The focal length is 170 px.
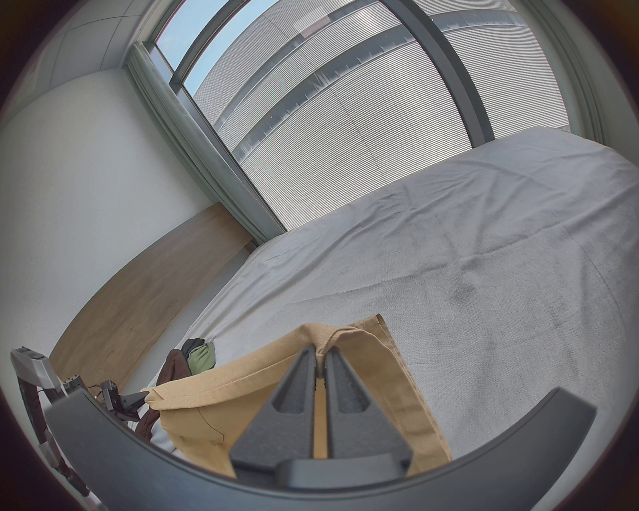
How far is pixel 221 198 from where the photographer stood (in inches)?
43.95

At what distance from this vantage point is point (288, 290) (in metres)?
0.483

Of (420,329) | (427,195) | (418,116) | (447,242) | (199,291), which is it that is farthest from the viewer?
(199,291)

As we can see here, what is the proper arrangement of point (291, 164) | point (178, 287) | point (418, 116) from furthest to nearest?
point (291, 164)
point (178, 287)
point (418, 116)

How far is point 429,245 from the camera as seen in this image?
0.300 meters

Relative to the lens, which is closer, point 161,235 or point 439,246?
point 439,246

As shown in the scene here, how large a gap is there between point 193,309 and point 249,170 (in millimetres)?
970

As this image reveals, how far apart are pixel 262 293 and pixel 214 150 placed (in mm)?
1042

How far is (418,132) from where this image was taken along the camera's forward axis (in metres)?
0.685

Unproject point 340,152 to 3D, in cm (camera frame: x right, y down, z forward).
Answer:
(12.3, -56.9, 86.5)

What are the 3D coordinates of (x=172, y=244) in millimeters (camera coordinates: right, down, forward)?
(-866, -67, 829)

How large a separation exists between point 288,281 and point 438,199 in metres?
0.499

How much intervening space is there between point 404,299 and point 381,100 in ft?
3.115

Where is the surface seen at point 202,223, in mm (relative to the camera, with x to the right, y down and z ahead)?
(-786, -216, 1022)

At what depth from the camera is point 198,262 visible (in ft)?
3.051

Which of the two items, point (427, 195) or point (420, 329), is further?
point (427, 195)

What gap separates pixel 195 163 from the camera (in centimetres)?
97.2

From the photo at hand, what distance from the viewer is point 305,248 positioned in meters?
0.695

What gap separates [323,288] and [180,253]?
0.955 meters

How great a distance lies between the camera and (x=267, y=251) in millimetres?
1034

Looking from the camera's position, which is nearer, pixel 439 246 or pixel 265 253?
pixel 439 246

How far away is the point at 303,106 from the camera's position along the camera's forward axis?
768mm

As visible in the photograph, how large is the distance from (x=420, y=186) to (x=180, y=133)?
4.946ft
